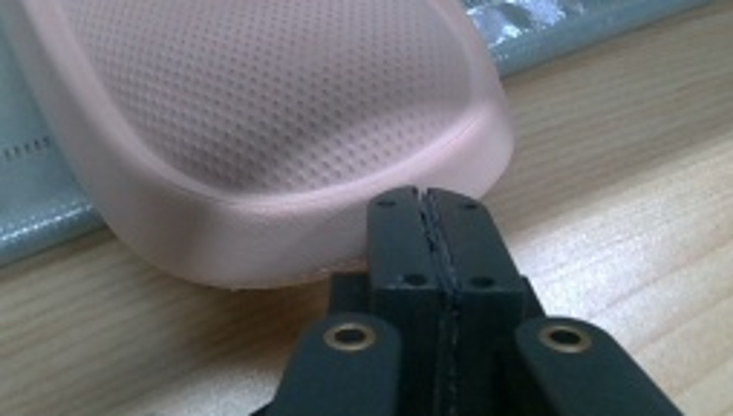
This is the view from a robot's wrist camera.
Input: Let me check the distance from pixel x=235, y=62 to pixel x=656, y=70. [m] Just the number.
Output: 0.129
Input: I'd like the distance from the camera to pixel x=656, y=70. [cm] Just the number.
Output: 18.3
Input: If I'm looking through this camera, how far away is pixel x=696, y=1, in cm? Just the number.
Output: 19.7
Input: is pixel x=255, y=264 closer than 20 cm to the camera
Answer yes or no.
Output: yes
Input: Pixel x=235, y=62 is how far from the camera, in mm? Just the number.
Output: 113
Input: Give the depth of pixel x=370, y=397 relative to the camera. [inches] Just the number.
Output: 2.5
